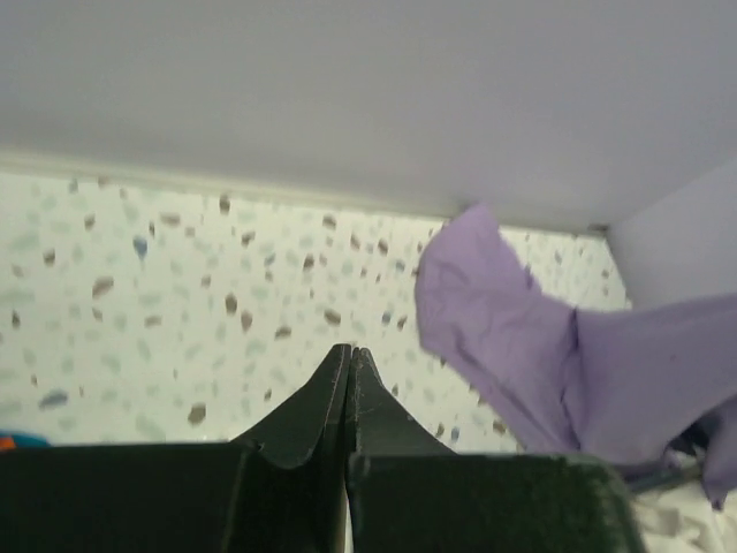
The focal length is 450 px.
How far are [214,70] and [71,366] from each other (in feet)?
0.931

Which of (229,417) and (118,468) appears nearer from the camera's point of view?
(118,468)

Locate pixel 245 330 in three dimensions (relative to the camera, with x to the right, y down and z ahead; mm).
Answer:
(-132, 51, 456)

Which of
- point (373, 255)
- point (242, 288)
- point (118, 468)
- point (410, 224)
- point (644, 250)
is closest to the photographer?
point (118, 468)

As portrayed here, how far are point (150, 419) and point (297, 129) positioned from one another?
32.2 centimetres

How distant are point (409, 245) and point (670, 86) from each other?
375mm

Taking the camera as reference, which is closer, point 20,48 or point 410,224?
point 20,48

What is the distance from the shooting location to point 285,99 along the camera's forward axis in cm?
44.7

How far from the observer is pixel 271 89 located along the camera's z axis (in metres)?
0.431

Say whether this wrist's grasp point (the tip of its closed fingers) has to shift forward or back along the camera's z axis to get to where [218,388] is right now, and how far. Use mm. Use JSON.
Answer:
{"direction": "forward", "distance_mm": 271}

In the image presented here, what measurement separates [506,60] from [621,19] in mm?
114

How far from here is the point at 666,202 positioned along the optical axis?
0.830m

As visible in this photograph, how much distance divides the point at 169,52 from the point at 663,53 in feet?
1.671

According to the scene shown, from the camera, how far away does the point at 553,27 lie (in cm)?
42.8

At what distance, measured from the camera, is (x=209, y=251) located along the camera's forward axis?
0.471 metres

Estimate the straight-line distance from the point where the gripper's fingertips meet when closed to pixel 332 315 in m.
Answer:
0.366

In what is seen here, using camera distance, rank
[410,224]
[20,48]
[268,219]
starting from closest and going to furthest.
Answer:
1. [20,48]
2. [268,219]
3. [410,224]

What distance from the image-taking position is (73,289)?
39.4 centimetres

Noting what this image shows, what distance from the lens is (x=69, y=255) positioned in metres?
0.404

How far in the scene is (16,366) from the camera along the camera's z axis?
353 mm

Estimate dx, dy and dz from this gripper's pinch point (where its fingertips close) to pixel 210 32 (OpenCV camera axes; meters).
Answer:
(-0.128, -0.228, 0.218)

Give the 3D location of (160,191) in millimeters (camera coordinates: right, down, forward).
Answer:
(-228, -94, 473)

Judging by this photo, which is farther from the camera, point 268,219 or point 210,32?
point 268,219

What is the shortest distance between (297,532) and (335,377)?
0.055 m

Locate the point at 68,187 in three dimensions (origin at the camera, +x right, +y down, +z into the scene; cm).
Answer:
(-29.7, -9.0, 42.9)

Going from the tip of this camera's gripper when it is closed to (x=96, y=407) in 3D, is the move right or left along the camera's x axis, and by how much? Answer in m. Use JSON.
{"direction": "left", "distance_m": 0.223}

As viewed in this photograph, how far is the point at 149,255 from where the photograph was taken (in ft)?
1.441
